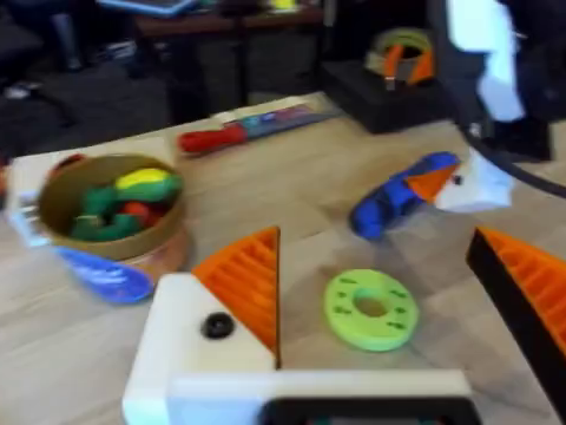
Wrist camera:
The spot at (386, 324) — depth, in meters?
0.405 meters.

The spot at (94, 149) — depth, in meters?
0.539 meters.

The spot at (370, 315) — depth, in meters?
0.430 meters.

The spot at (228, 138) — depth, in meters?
0.645 meters.

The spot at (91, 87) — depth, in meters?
2.765 meters.

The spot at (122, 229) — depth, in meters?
0.399 meters.

